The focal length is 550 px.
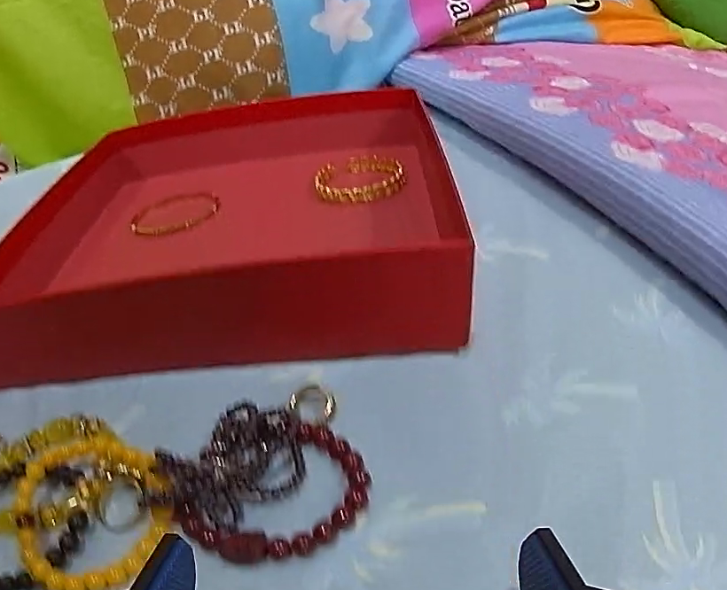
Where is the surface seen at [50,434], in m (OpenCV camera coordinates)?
(-0.130, 0.052, 0.196)

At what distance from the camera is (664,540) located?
142mm

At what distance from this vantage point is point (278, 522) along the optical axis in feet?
0.540

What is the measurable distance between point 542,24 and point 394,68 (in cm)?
20.7

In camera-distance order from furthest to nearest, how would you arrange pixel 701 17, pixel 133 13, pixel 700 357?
pixel 701 17 → pixel 133 13 → pixel 700 357

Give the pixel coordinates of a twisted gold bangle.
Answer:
(359, 178)

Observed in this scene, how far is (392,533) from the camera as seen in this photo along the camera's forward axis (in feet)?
0.517

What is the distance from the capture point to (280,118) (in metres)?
0.397

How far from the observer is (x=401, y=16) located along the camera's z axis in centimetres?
48.9

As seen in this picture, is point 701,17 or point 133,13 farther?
point 701,17

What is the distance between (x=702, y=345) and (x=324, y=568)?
18.7 cm

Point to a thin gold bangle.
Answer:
[175,216]

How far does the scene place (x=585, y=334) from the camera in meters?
0.225

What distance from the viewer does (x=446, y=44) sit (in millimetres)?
543

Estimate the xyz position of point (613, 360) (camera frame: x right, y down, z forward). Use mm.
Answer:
(103, 24, 210)

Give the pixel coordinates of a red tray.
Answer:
(213, 331)

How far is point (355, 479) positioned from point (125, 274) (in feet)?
0.668

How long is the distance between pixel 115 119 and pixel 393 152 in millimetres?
258

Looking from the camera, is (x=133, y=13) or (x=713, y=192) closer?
(x=713, y=192)

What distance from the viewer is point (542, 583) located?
0.302 feet

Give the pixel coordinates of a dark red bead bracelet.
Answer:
[293, 500]
